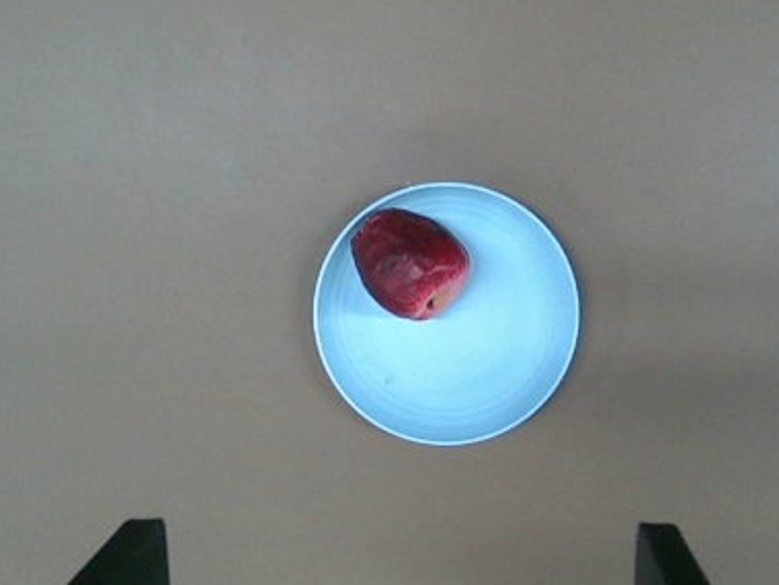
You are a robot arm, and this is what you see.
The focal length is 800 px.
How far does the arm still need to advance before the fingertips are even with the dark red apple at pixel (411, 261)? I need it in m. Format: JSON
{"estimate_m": 0.386}
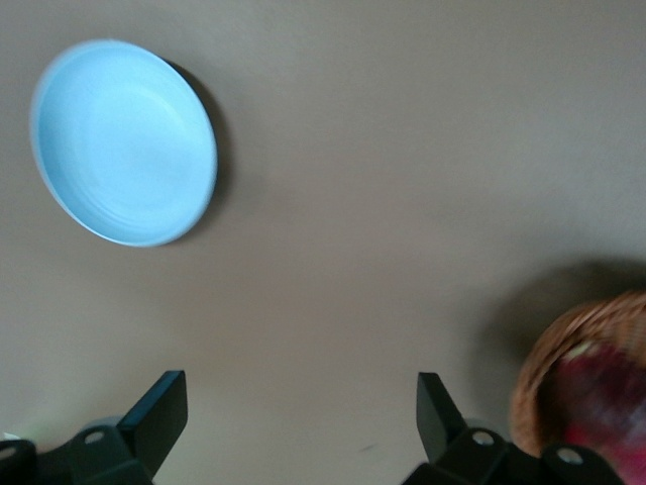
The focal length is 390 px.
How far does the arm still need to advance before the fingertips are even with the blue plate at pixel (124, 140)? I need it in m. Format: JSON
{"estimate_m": 0.257}
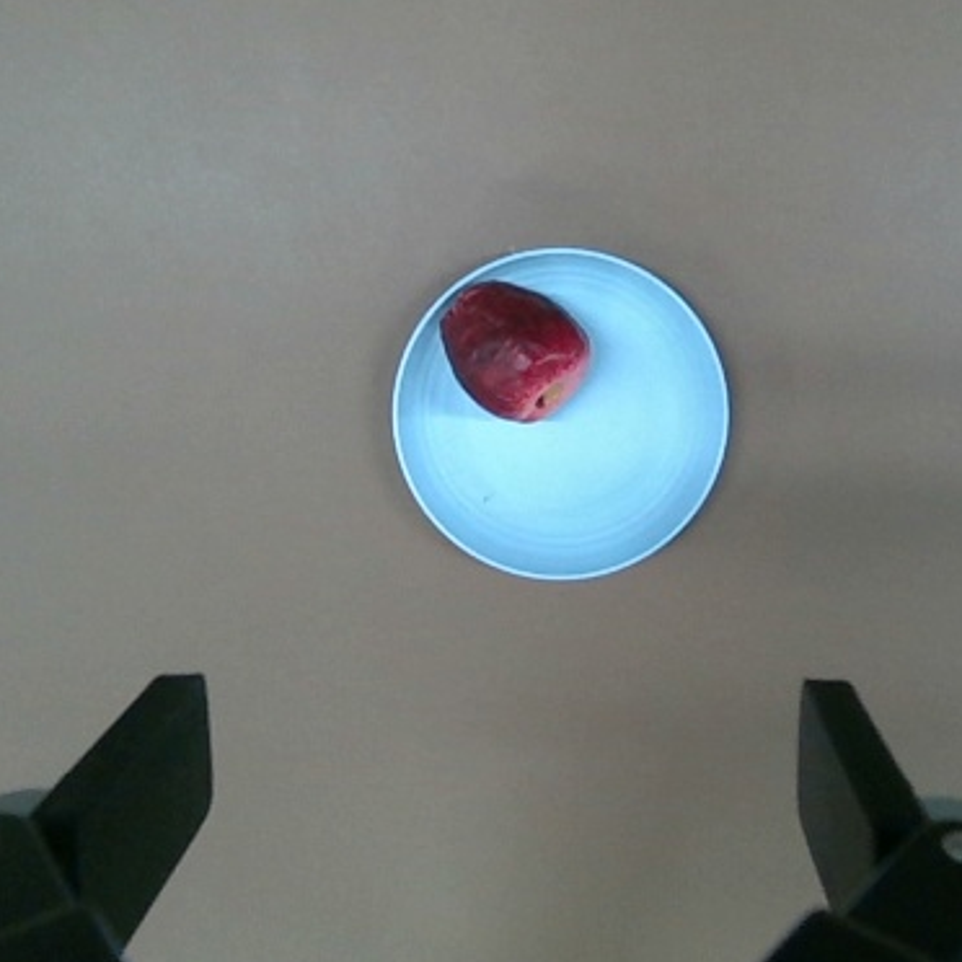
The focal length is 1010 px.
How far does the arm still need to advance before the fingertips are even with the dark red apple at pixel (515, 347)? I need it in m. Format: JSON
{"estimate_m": 0.385}
